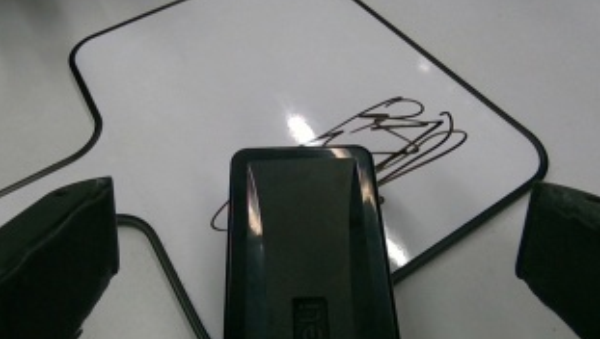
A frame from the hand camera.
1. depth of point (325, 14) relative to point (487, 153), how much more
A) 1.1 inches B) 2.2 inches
B) 2.2 inches
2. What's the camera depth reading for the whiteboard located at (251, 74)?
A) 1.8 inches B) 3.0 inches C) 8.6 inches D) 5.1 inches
C) 8.6 inches
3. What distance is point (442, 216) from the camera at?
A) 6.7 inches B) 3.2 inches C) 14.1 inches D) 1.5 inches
A) 6.7 inches
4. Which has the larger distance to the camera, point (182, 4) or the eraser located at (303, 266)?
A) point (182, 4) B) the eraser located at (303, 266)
A) point (182, 4)
